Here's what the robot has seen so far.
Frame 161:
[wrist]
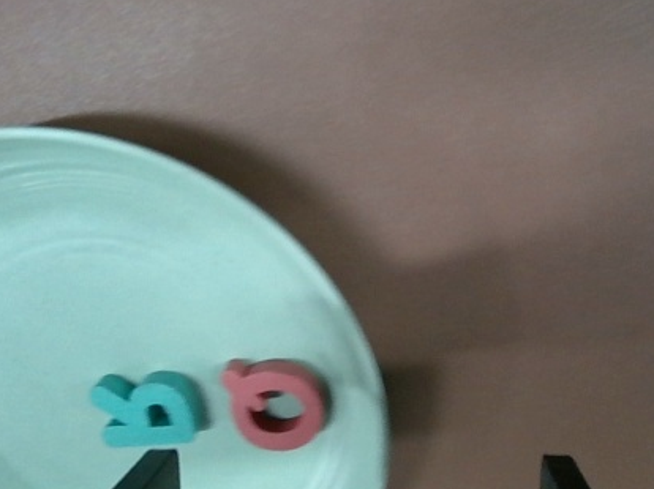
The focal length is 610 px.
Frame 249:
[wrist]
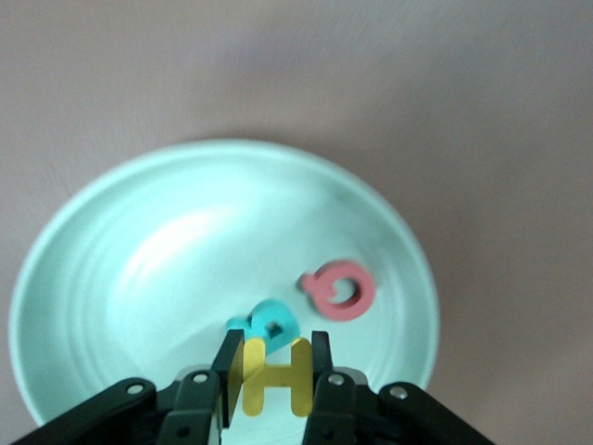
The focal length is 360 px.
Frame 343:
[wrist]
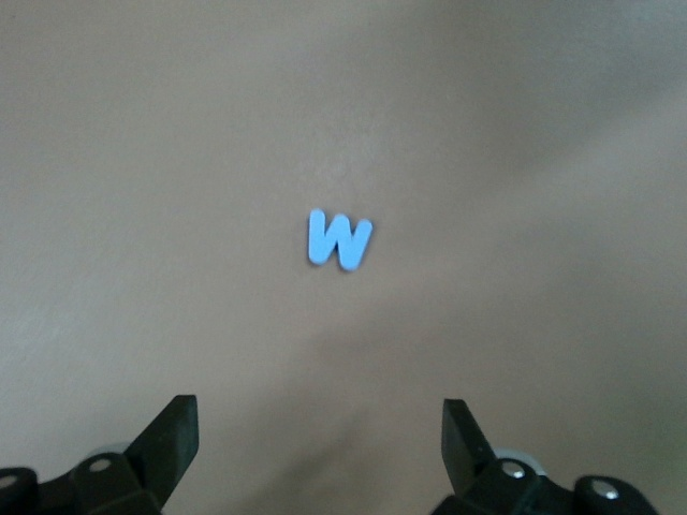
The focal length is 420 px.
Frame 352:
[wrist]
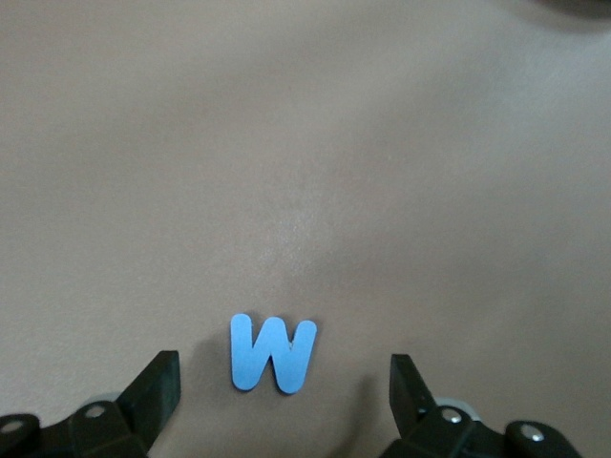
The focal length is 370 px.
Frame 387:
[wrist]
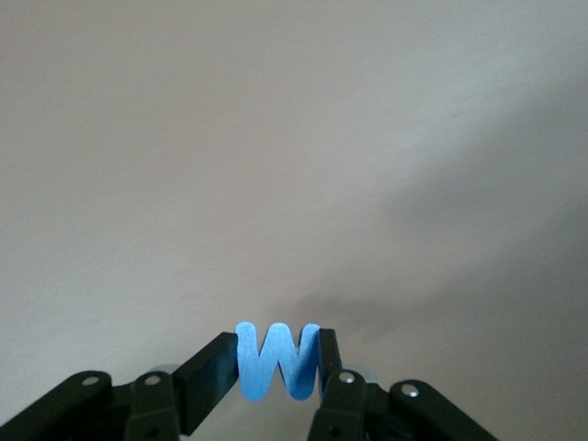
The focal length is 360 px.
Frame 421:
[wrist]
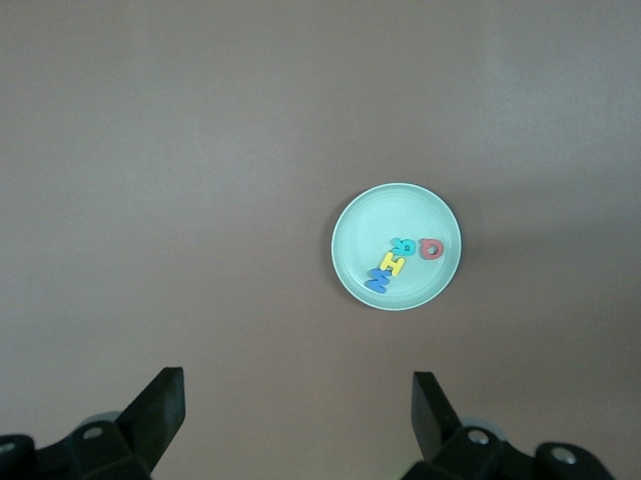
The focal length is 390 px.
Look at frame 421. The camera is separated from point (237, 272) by 63.7 centimeters.
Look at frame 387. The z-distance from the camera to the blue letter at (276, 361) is 14.2 centimeters.
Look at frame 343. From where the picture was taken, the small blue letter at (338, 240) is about 25.0 centimeters away.
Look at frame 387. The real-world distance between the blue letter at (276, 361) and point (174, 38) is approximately 21.2 centimeters.
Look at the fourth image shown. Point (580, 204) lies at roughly 21.9 centimeters from the camera.
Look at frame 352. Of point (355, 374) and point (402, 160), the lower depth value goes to point (355, 374).
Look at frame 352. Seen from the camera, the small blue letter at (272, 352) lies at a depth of 16.1 centimeters.
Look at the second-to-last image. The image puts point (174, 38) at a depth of 23.2 centimeters.
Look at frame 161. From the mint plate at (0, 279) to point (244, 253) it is 8.7 centimeters.
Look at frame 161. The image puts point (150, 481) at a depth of 13.8 centimeters.
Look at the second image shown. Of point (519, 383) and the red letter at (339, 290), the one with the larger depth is point (519, 383).
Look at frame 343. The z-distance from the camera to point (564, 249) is 28.2 centimeters.
